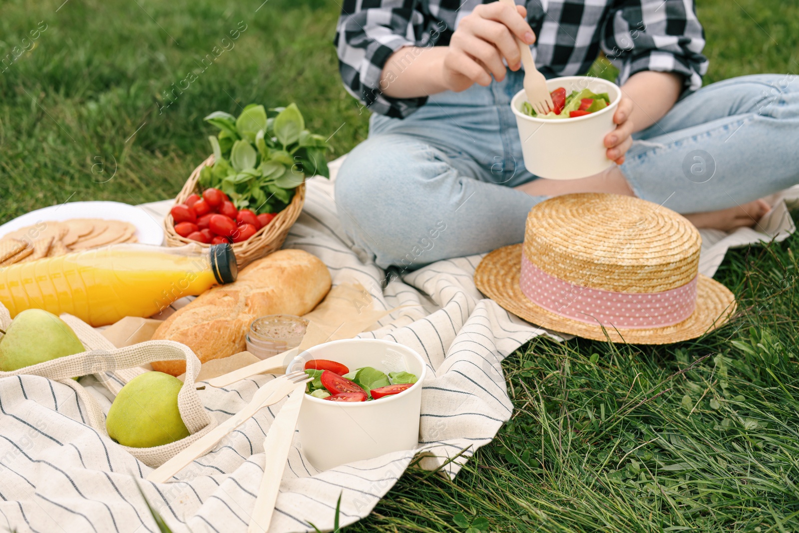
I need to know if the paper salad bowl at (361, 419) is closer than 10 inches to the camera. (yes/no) no
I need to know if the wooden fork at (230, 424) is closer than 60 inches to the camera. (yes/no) yes
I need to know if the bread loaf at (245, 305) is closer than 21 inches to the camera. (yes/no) no
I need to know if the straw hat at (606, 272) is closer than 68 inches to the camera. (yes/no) yes
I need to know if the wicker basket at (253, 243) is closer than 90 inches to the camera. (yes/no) yes
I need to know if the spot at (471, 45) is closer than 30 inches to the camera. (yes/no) no
